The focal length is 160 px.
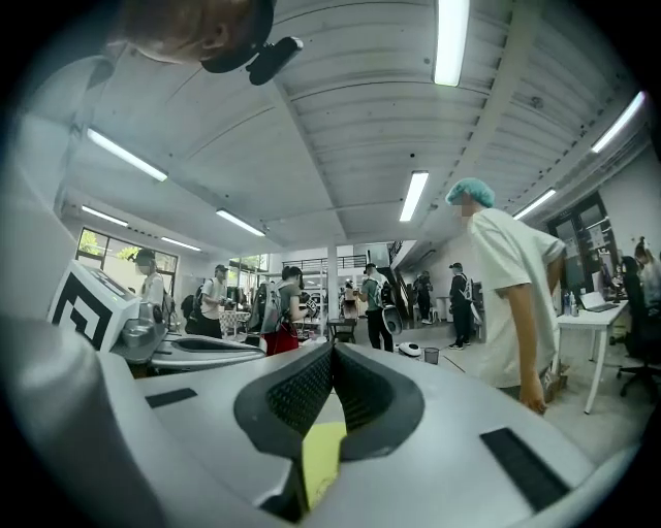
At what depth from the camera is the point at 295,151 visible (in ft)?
5.64

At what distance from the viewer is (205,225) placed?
3.21 metres

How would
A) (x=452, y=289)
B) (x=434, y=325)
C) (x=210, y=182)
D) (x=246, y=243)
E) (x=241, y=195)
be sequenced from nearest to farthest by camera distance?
(x=210, y=182), (x=241, y=195), (x=452, y=289), (x=434, y=325), (x=246, y=243)

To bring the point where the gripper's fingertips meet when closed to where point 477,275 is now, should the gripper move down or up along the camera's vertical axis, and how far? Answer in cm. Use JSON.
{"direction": "down", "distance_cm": 24.8}

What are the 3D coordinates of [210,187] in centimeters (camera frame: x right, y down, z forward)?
(-213.1, -133.0, 210.1)

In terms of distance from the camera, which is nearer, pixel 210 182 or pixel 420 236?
pixel 210 182

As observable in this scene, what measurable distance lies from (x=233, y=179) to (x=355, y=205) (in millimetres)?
2176

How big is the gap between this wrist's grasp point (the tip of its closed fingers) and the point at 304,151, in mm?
2026

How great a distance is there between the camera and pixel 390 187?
2453mm

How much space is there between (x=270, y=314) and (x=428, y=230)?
4162 millimetres

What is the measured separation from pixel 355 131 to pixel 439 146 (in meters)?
1.16

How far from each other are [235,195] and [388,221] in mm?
3407

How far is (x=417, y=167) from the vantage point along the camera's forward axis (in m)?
1.96

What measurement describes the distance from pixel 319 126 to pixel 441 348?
4.46m

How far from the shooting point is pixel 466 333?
262.0 cm

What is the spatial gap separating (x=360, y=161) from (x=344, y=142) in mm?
393

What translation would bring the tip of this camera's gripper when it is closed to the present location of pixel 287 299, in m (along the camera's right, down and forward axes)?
(-0.376, 0.246, 1.141)

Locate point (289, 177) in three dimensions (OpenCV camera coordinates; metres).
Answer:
(-0.684, -1.345, 2.191)

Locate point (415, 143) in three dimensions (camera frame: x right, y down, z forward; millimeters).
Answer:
(1055, -1547, 1559)

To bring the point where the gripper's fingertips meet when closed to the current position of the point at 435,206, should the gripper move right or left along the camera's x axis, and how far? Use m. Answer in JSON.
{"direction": "right", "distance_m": 1.743}

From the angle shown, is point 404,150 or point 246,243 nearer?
point 404,150

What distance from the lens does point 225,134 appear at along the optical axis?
51.19 inches

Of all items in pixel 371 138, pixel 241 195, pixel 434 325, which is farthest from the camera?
pixel 434 325

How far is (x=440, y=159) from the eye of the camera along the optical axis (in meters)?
1.73

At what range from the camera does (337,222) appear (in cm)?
333.0

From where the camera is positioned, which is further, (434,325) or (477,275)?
(434,325)

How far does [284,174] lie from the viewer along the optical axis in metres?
2.12
